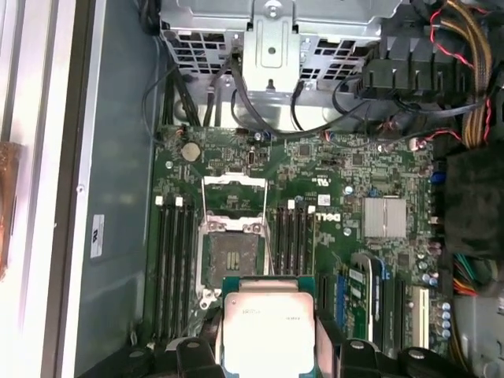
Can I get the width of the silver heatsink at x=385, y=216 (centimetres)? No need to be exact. 5 cm wide.
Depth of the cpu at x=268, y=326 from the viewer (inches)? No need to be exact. The cpu at x=268, y=326 sits about 6 in away.
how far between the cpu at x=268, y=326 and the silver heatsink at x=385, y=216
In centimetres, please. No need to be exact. That's roughly 23 cm.
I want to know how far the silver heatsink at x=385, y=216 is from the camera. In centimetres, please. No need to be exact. Close to 33 cm.
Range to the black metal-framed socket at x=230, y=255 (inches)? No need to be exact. It's roughly 13 in from the lens.
